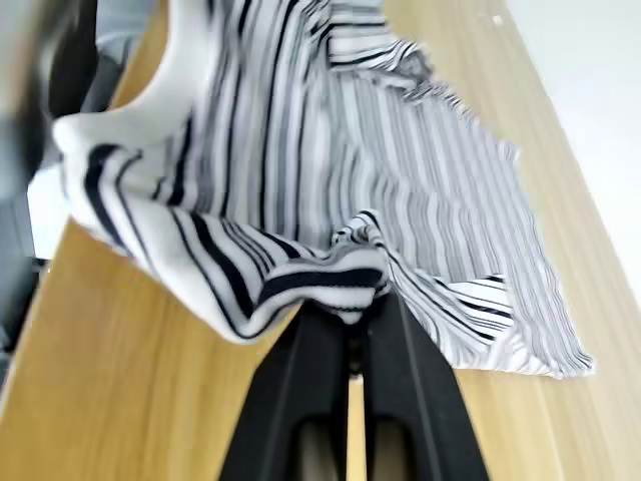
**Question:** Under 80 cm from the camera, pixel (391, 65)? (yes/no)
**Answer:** Yes.

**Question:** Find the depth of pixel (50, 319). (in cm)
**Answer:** 12.7 cm.

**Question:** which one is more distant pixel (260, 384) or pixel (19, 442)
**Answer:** Pixel (19, 442).

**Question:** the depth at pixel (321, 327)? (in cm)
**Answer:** 6.8 cm.

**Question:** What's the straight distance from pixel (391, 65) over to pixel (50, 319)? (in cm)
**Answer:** 36.1 cm.

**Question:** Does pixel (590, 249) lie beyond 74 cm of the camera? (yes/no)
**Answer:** No.

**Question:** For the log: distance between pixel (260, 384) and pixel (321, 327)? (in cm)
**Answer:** 1.7 cm.

